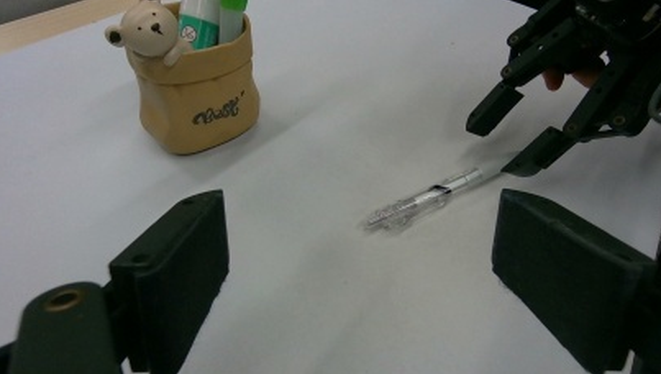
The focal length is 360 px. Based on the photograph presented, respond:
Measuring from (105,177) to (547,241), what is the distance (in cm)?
25.5

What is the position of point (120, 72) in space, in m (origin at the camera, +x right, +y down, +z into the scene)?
(-0.182, -0.099, 0.307)

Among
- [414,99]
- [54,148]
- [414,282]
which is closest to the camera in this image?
[414,282]

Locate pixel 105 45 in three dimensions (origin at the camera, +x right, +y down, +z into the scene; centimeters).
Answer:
(-21.0, -13.3, 33.1)

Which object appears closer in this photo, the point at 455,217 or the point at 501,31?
the point at 455,217

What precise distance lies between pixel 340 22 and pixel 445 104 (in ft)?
0.532

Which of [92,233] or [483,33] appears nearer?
[92,233]

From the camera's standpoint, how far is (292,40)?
0.361 m

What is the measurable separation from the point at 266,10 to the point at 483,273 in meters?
0.349

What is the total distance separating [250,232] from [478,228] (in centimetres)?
14.8

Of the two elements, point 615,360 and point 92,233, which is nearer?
point 615,360

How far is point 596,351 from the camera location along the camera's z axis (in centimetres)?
6.9

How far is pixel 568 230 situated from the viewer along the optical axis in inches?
2.89

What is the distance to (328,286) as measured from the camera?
20.3cm

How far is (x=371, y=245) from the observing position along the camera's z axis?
221 mm

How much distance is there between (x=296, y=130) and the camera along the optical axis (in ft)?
0.919

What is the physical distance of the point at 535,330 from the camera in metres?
0.195

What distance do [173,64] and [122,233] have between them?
0.342 ft

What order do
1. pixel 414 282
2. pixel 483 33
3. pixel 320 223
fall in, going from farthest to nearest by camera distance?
pixel 483 33, pixel 320 223, pixel 414 282

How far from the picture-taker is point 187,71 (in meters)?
0.207

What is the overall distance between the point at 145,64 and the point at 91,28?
0.214 meters

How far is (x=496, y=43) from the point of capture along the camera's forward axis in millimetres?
390

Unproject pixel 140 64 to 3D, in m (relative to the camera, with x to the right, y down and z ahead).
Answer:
(-0.108, -0.069, 0.201)
